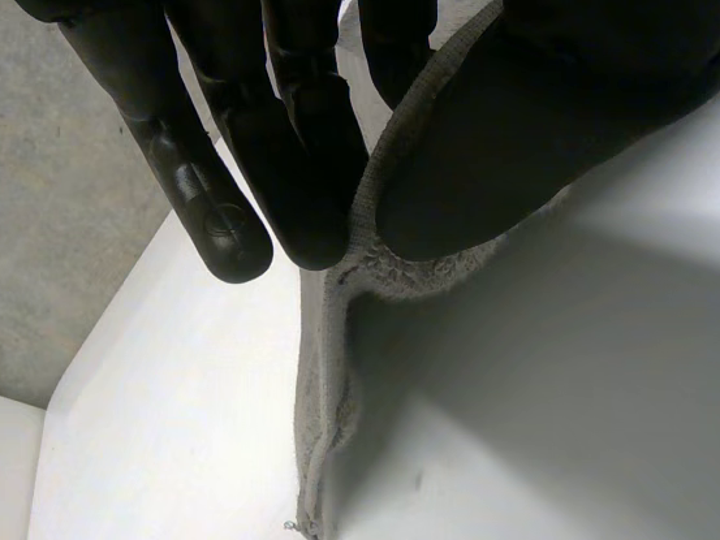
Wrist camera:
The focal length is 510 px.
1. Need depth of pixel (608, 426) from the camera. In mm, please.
About 123 mm from the camera.
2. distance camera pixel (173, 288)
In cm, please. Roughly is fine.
About 48 cm from the camera.
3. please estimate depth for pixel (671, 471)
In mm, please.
110 mm or so.
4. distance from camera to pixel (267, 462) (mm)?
Roughly 229 mm.
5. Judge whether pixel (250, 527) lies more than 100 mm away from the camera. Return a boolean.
true
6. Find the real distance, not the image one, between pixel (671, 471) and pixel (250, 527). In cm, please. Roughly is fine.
The distance is about 17 cm.
